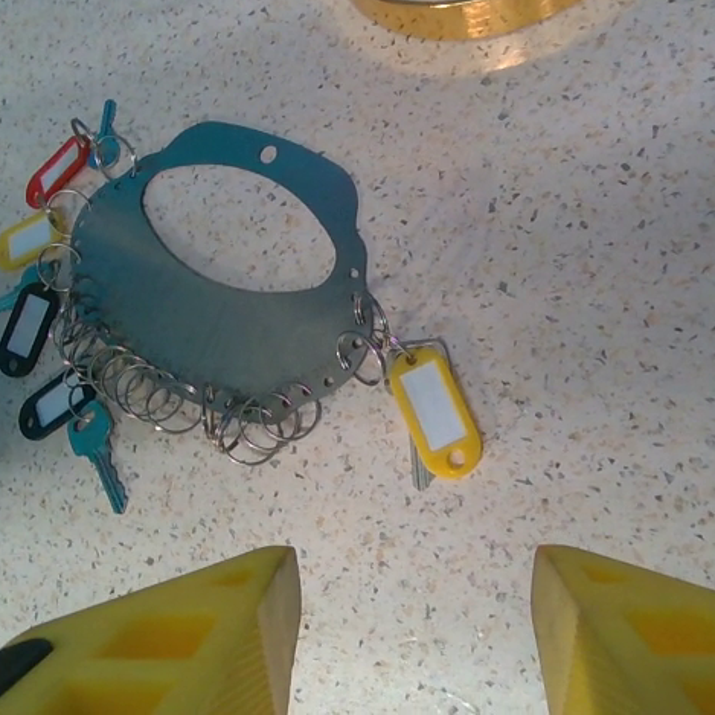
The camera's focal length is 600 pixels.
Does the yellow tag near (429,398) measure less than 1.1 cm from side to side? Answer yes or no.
No.
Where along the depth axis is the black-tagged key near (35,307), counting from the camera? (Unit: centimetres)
That's 29.4 cm.
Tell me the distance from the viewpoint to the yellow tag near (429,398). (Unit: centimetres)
Around 21.5 cm.
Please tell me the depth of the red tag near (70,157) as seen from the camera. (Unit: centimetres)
Roughly 30.7 cm from the viewpoint.
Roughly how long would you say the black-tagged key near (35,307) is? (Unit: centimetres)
It measures roughly 4.8 cm.
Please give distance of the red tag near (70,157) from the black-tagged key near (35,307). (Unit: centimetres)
It's about 8.0 cm.
